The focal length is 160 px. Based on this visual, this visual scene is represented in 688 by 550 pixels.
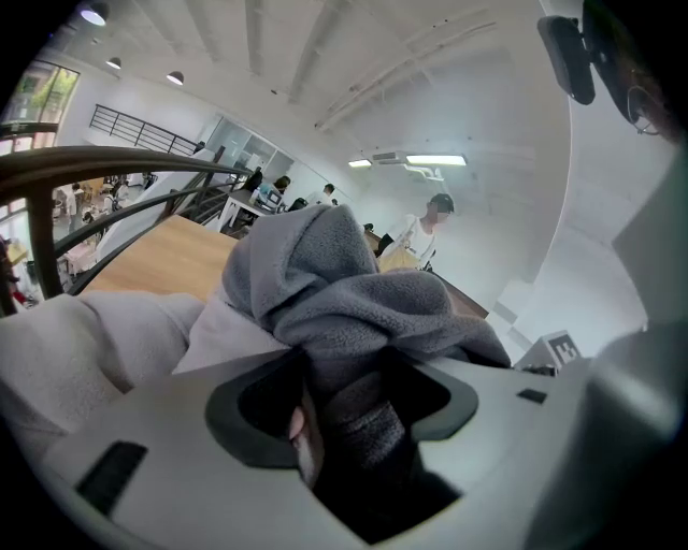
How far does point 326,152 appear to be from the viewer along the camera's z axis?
469.8 cm

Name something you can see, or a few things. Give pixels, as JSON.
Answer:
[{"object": "light grey garment", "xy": [97, 345]}, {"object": "dark fleece", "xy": [355, 312]}]

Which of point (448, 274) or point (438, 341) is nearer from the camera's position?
point (438, 341)

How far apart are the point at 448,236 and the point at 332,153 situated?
4.506m

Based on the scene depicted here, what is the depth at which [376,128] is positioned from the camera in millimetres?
2834

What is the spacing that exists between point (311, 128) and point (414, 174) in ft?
12.592

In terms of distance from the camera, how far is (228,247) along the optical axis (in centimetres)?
65.7

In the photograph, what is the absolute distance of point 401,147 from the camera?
114.43 inches

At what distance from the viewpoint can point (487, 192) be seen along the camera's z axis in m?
2.010

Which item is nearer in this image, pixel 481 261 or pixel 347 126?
pixel 481 261

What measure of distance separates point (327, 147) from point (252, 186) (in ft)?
11.678

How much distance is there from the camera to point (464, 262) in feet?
8.575

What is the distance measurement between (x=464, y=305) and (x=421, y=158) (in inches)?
102.38

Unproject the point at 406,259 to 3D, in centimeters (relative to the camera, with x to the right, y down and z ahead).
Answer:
(45.7, -8.8, 112.7)

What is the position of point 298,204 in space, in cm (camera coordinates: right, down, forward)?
(-142.0, -210.0, 477.3)

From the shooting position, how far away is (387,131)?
8.951 feet

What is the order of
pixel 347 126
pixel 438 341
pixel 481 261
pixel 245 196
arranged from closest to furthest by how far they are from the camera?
pixel 438 341 < pixel 245 196 < pixel 481 261 < pixel 347 126

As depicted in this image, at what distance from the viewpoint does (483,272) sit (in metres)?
2.317
